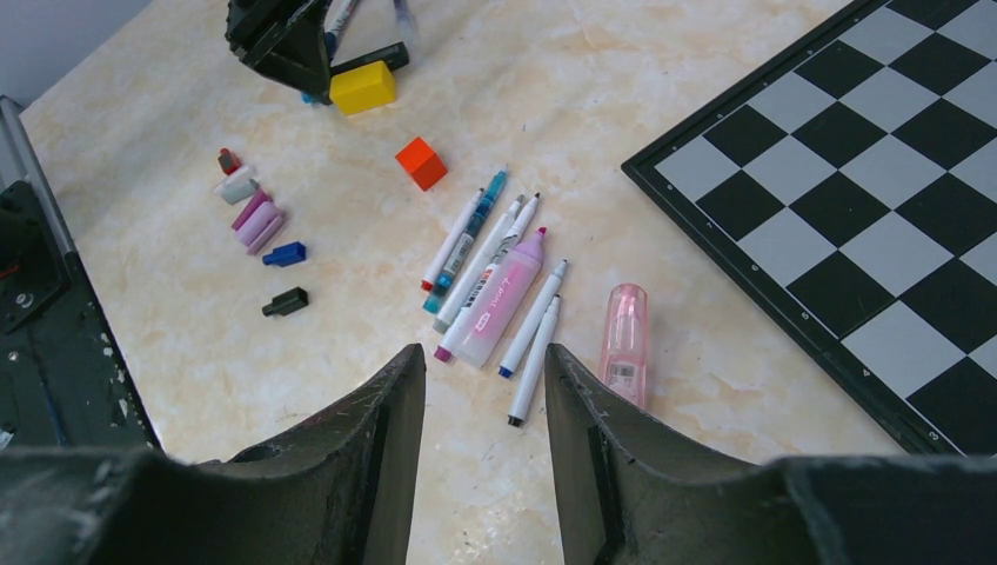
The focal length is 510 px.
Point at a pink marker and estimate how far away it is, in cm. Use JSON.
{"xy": [493, 308], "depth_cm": 32.3}
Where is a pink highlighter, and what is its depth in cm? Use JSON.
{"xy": [624, 340], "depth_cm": 27.9}
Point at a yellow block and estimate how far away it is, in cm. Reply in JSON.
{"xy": [361, 91], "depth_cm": 43.3}
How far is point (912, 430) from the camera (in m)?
0.230
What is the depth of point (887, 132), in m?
0.287
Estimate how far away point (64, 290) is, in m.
0.467
